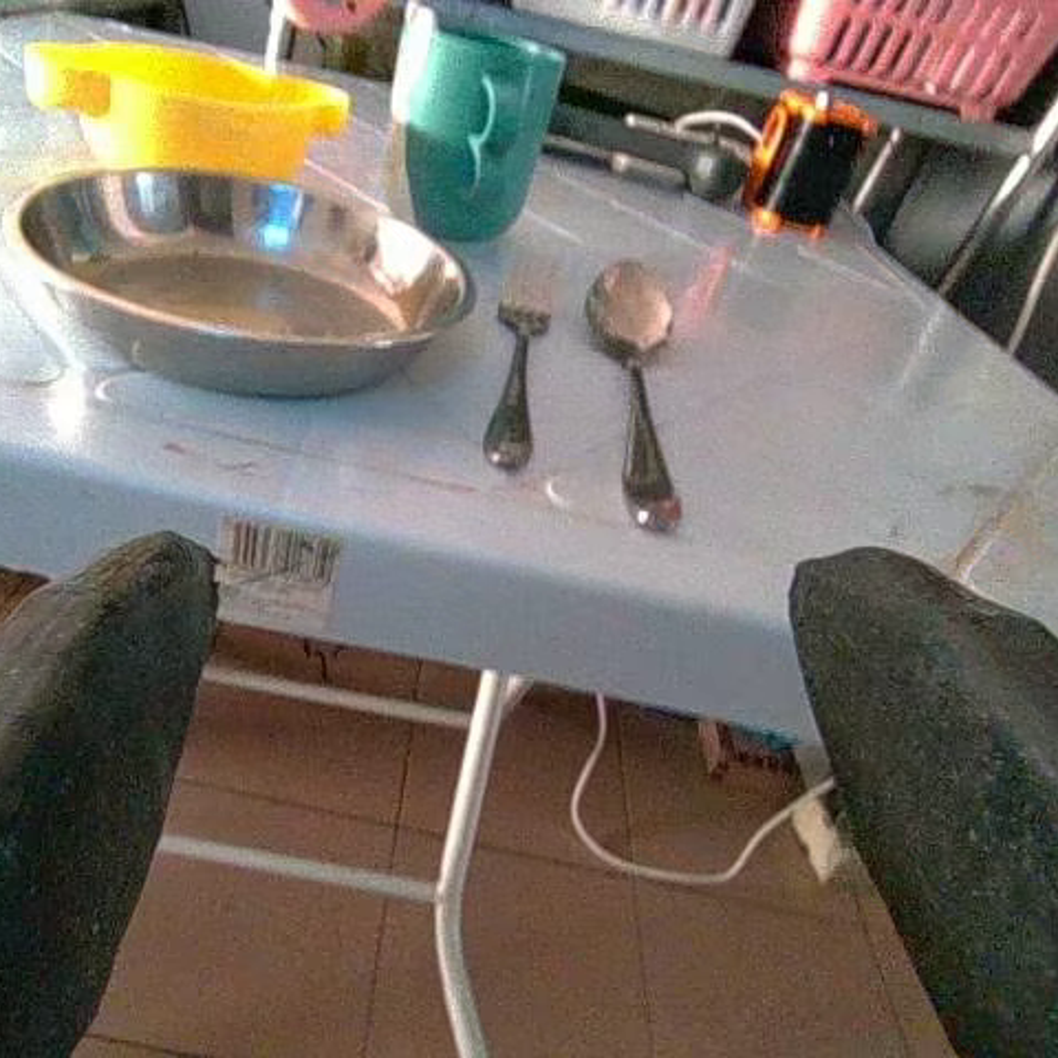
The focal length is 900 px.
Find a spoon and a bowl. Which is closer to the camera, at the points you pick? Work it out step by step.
Spoon: at (627, 307), depth ≈ 39.7 cm
Bowl: at (230, 285), depth ≈ 35.2 cm
Depths: 35.2 < 39.7
Answer: bowl
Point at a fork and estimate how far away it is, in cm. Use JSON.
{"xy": [525, 307], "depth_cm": 40.2}
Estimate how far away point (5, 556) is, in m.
0.258
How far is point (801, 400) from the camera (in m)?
0.396
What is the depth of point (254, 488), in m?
0.253
